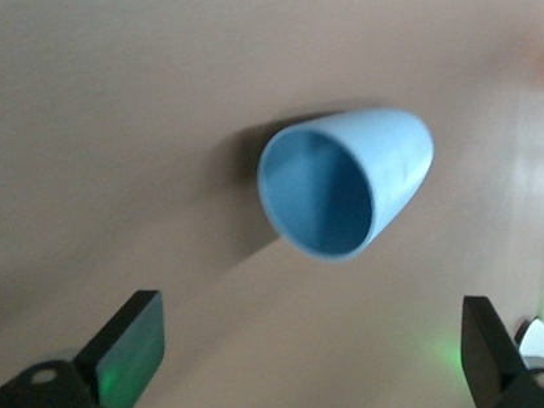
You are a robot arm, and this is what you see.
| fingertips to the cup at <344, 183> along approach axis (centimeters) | 17.1 |
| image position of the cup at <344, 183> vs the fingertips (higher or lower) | higher |
